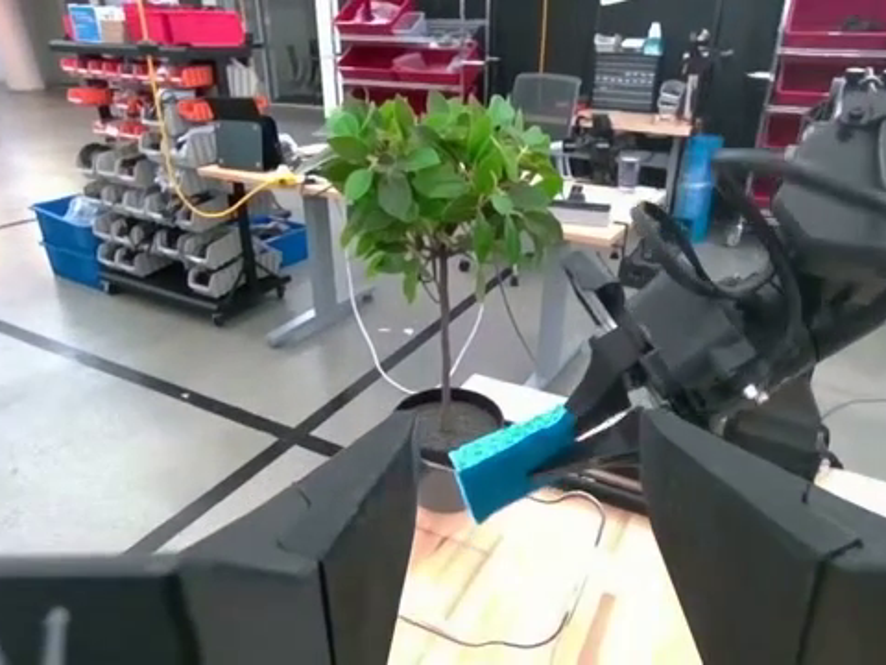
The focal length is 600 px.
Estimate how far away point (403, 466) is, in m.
0.089
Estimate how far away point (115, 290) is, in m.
3.221
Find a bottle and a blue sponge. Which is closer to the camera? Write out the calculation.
Bottle: pixel (652, 45), depth ~ 449.0 cm
Blue sponge: pixel (497, 460), depth ~ 30.4 cm
Depths: 30.4 < 449.0
Closer: blue sponge
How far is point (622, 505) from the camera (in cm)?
67.0
